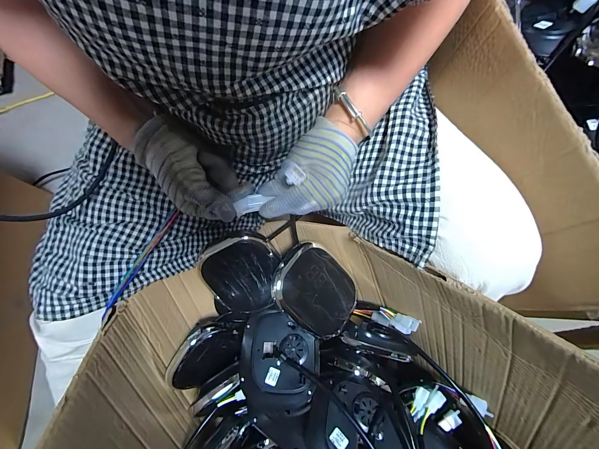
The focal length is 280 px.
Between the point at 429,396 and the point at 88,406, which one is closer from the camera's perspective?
the point at 88,406

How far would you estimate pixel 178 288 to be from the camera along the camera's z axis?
0.451 m

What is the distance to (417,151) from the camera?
295 millimetres

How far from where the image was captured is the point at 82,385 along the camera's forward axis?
0.271m

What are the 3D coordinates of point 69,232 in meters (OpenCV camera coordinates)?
(-0.284, 0.010, 0.341)

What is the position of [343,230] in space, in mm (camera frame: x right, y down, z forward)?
(62, 8, 390)

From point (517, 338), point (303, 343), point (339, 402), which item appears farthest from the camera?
point (303, 343)

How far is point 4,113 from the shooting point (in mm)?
897

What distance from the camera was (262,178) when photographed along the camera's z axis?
397mm

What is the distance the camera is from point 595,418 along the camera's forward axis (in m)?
0.232

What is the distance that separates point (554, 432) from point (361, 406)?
0.201m

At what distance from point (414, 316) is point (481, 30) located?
35.4 cm

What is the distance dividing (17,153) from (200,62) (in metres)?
1.051

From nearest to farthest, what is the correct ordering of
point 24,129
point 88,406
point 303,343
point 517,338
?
point 517,338
point 88,406
point 303,343
point 24,129

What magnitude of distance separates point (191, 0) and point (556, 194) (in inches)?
13.09

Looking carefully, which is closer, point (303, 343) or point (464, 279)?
point (464, 279)

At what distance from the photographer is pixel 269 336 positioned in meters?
0.421

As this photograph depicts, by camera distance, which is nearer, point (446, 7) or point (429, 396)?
point (446, 7)

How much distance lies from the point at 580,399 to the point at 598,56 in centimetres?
39.4

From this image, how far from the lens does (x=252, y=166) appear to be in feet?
1.188

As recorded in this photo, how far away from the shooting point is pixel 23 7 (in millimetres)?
237

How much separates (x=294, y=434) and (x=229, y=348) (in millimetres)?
166

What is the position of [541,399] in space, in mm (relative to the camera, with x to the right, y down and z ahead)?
(243, 176, 278)
